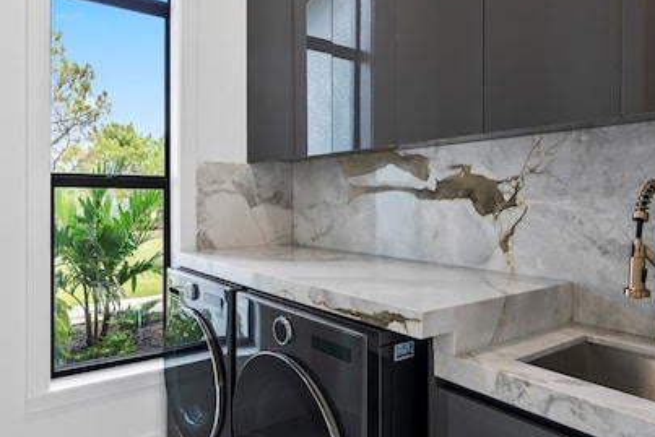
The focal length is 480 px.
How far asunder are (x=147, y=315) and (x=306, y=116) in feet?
4.12

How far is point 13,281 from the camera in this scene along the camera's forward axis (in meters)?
1.85

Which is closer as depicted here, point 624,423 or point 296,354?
point 624,423

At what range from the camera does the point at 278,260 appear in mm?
1982

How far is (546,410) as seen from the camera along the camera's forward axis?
3.25 ft

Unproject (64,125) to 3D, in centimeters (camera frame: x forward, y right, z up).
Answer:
(207, -119, 42)

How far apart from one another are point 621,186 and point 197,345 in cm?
151

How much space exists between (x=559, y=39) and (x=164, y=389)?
209cm

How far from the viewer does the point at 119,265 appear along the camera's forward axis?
224cm

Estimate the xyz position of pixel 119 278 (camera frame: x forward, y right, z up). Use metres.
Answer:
(2.25, -1.00, -0.29)

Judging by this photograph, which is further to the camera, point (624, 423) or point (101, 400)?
point (101, 400)

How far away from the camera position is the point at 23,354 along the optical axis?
1868mm

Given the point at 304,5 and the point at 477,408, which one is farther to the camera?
the point at 304,5

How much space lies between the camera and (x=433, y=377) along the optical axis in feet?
3.95

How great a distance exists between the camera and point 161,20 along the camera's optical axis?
2.32 meters

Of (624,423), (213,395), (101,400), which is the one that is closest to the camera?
(624,423)

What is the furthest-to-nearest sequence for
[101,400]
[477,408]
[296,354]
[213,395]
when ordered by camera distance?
[101,400], [213,395], [296,354], [477,408]

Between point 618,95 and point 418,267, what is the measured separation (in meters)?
0.96

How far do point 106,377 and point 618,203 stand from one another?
207 centimetres

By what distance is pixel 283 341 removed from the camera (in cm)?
141

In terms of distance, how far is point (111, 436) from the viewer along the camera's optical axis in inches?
83.0

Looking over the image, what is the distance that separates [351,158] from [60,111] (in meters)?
1.36

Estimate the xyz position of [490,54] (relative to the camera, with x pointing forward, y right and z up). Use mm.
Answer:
(1365, 442, 455)
